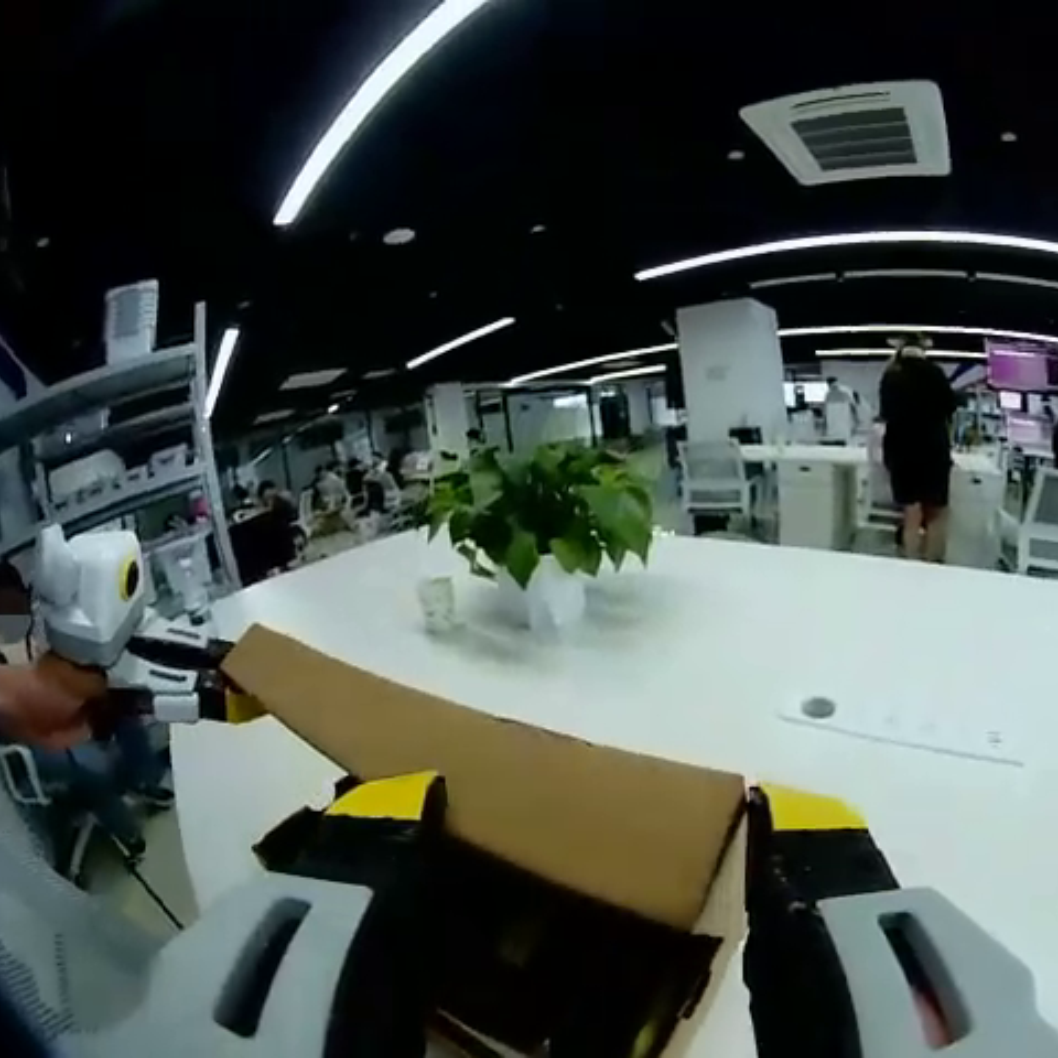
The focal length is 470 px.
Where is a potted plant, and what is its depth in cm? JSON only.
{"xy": [536, 519], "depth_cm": 65.1}
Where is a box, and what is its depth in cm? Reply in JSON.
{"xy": [591, 849], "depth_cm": 9.3}
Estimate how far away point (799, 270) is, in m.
3.984
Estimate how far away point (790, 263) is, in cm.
385.3
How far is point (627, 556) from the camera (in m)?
1.089
